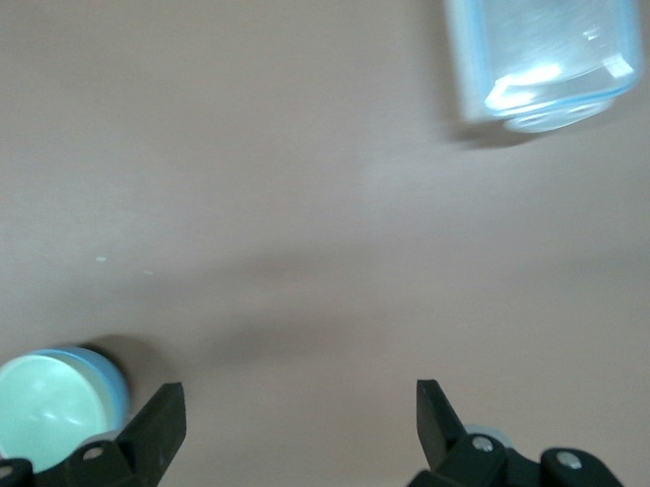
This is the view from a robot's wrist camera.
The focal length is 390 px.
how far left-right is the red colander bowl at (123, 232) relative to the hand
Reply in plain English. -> No red colander bowl in view, so I can't say.
